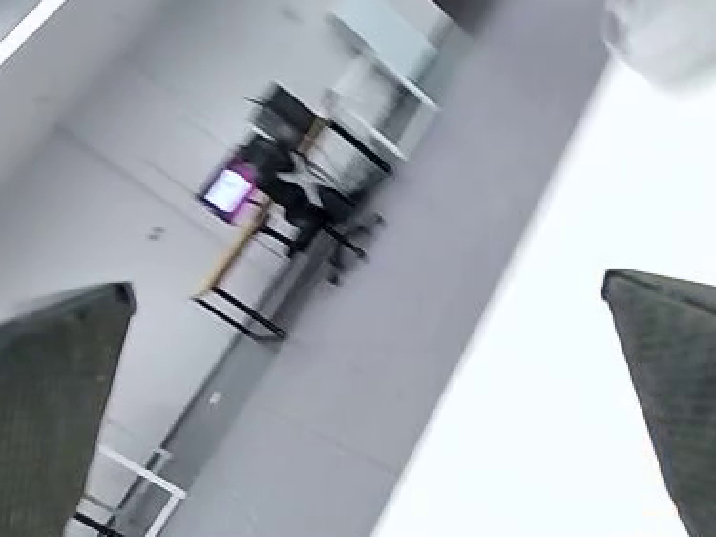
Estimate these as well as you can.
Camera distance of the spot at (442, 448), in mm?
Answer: about 452 millimetres
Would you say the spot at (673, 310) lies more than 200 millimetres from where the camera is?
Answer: no
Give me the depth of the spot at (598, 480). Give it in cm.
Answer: about 33.2 centimetres
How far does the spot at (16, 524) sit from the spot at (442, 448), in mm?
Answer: about 416 millimetres
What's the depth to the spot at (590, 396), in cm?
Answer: about 37.3 centimetres
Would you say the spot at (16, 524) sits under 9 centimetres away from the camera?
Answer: yes
